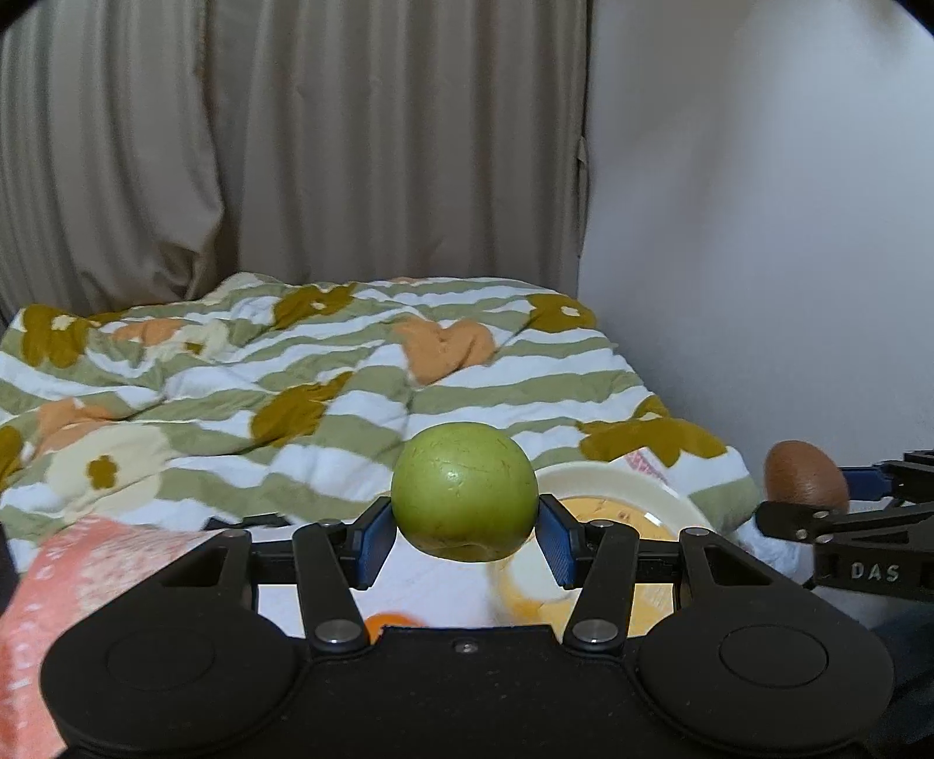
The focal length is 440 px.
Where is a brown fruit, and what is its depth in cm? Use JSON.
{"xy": [802, 473], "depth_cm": 16.6}
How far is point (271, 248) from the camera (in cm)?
118.9
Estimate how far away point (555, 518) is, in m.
0.123
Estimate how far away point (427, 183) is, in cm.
119.4
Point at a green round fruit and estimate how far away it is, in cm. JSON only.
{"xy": [465, 488], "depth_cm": 12.5}
